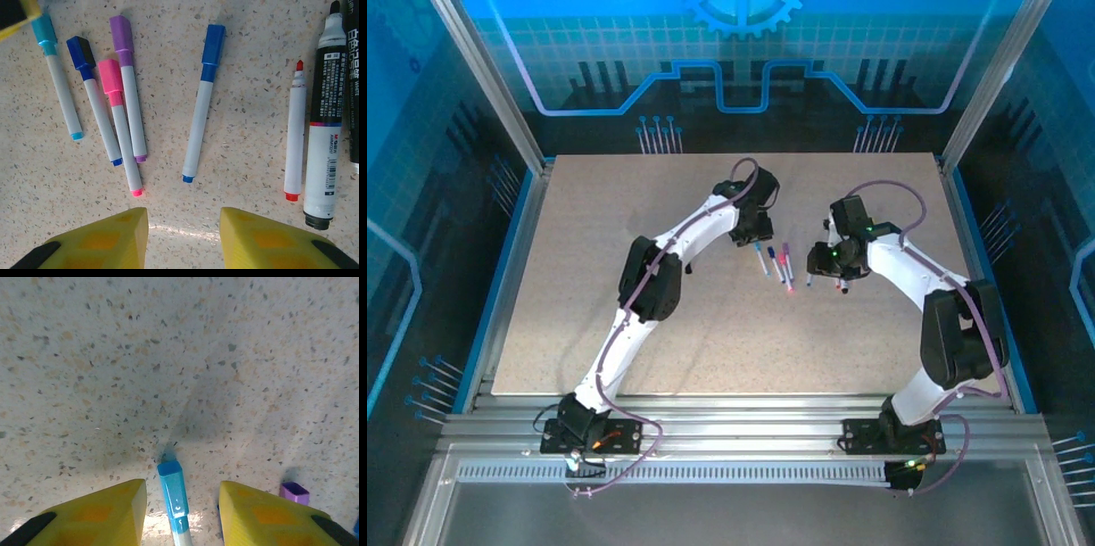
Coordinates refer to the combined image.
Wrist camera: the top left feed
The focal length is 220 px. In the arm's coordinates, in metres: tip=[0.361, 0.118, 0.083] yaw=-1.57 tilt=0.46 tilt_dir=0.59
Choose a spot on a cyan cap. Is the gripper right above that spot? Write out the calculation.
Cyan cap: at (43, 32)
Going straight down, the gripper lands at: (209, 175)
Gap right in the picture ≈ -0.131 m
Gap up in the picture ≈ 0.113 m
Picture right, in the arm's axes = (cos(yaw), sin(yaw)) = (cos(-1.57), sin(-1.57)) = (0.001, -1.000)
Picture up, in the arm's axes = (-sin(yaw), cos(yaw)) = (1.000, 0.001)
Move = gap right * picture right + gap up * picture up = -0.131 * (0.001, -1.000) + 0.113 * (1.000, 0.001) = (0.113, 0.131) m
New position = tip + move = (0.361, 0.118) + (0.113, 0.131) = (0.474, 0.249) m
Distance to move = sqrt(0.113^2 + 0.131^2) = 0.173 m
Lined up (within 0.02 m)? 0.173 >= 0.02, so no
